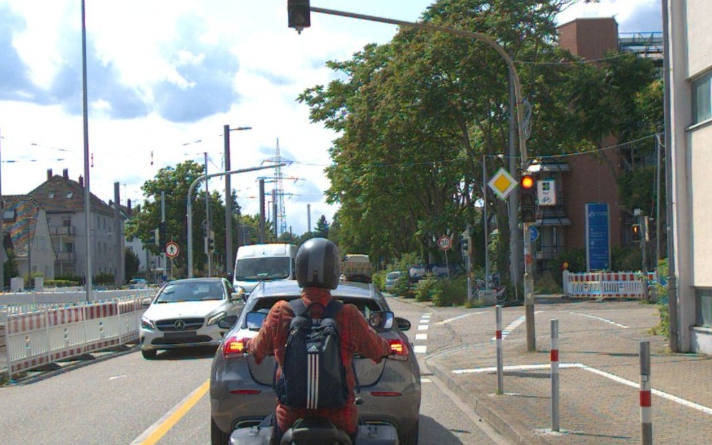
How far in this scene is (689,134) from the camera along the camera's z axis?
60.1ft

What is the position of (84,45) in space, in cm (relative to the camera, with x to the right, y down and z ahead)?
(-694, -430, 2891)

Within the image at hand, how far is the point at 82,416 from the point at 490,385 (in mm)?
5133

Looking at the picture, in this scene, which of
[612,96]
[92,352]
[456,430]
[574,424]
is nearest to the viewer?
[574,424]

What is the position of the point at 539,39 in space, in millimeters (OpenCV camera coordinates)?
(8779, -8307, 53725)

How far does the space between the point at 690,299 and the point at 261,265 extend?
2144 cm

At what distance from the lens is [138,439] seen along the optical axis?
1026 centimetres

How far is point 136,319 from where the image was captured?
26633 millimetres

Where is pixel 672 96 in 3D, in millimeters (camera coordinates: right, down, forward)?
(5257, -1990, 18566)

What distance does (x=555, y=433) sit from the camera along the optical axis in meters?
9.83

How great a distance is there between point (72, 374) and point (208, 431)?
902 cm

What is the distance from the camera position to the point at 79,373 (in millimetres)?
19199

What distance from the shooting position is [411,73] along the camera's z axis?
51097 mm

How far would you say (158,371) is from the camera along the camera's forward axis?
1874 centimetres

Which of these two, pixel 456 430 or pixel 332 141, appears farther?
pixel 332 141

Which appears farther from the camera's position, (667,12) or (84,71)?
(84,71)

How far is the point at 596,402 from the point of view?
39.5 feet

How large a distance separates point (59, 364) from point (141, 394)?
8090mm

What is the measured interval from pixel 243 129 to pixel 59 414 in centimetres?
4442

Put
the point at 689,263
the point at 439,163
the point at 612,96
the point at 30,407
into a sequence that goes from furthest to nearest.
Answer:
the point at 439,163 → the point at 612,96 → the point at 689,263 → the point at 30,407

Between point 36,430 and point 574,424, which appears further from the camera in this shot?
point 36,430

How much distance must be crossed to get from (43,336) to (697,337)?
447 inches

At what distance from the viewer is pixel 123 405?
43.4 ft
